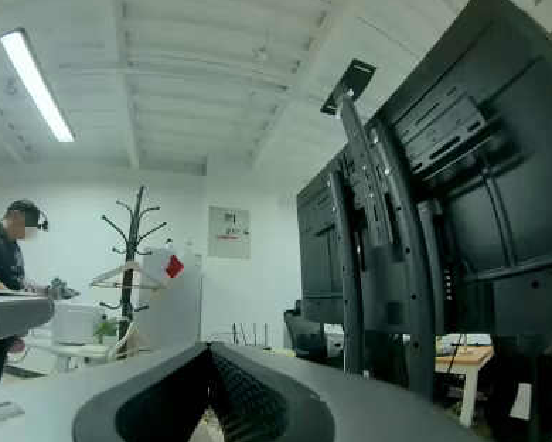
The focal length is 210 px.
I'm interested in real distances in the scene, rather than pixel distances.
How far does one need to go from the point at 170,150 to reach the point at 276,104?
55.12 inches

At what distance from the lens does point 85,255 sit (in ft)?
5.543

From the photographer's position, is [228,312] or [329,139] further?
[329,139]

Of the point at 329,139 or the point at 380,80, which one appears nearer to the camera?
the point at 380,80

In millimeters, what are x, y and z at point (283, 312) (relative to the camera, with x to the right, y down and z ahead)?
(120, 1004, 2298)

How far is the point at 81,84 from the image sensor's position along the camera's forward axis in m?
1.251

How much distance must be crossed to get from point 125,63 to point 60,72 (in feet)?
2.138

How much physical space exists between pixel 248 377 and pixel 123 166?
2.986 m

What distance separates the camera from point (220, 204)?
2.397m

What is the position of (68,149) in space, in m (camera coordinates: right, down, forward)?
(-2.563, -1.024, 1.851)

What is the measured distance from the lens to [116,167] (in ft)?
7.195

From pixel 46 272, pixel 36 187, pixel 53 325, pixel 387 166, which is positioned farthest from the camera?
pixel 36 187

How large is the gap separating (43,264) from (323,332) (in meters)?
3.338

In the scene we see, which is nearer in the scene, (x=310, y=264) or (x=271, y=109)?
(x=310, y=264)

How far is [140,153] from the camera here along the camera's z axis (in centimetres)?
228.4

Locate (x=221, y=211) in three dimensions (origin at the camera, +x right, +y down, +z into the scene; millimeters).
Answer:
(-607, -110, 2370)

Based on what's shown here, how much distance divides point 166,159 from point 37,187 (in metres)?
1.821

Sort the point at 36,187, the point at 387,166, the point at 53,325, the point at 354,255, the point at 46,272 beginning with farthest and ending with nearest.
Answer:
the point at 36,187
the point at 46,272
the point at 53,325
the point at 354,255
the point at 387,166

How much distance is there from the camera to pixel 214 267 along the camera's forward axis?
6.911 ft

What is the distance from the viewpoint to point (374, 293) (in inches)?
24.00

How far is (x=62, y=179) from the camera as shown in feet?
5.979

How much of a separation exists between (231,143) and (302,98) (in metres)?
1.050

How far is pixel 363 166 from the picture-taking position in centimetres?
63.7
